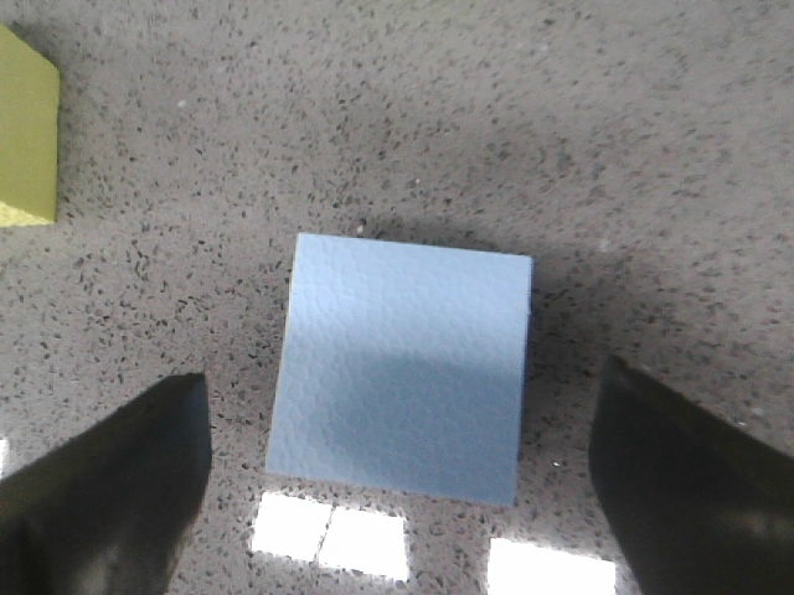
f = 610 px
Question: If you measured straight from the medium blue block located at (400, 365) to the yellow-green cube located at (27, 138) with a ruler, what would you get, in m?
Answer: 0.161 meters

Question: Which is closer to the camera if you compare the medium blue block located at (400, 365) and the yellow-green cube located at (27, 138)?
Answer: the medium blue block

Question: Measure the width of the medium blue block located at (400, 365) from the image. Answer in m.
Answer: 0.060 meters

